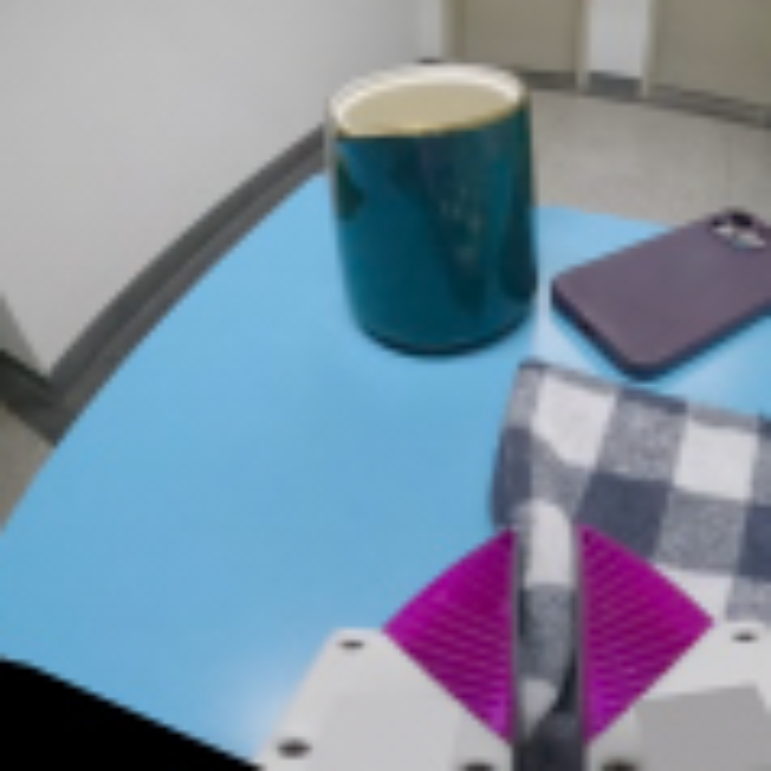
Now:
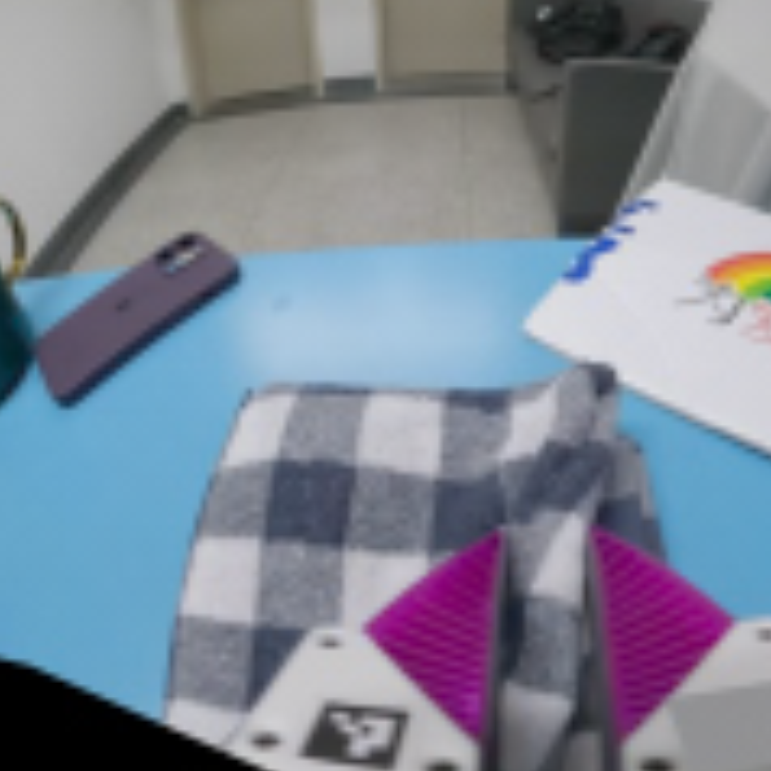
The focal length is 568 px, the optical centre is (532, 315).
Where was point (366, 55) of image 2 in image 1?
[635, 57]
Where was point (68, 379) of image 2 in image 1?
[653, 345]
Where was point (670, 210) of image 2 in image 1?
out of view
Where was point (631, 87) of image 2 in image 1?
out of view
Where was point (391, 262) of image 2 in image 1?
out of view
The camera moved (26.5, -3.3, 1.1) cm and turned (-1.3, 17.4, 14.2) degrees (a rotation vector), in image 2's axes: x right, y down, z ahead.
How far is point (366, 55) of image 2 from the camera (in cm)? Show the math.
Same point in image 1: (635, 57)
Lens distortion: too large to triangulate
Estimated depth: about 307.2 cm
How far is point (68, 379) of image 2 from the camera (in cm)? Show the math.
Same point in image 1: (653, 345)
Lens distortion: too large to triangulate
Estimated depth: about 26.1 cm
